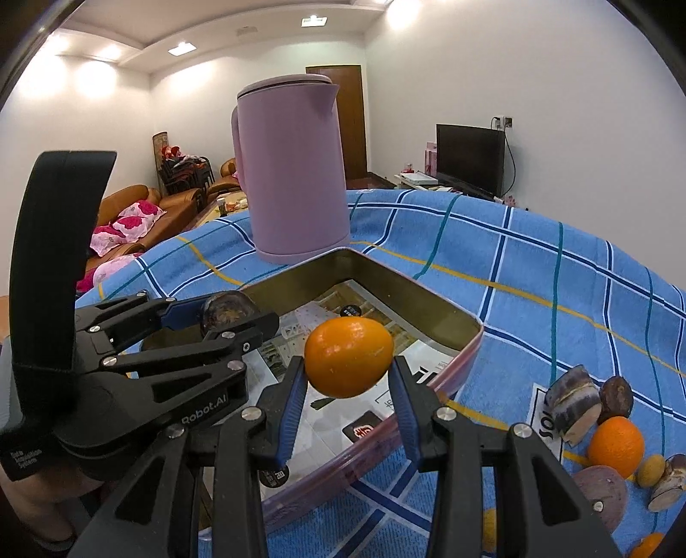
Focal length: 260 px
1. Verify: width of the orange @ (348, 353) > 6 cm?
No.
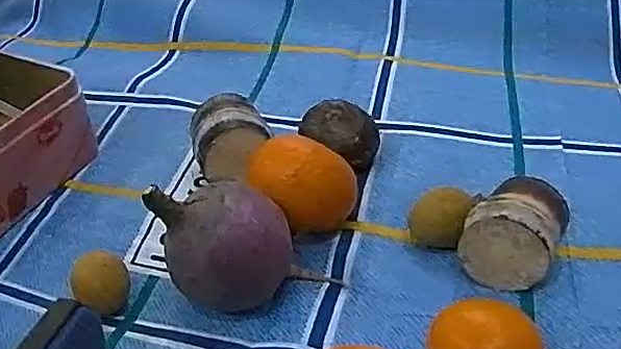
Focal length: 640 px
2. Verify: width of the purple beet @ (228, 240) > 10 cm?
No.
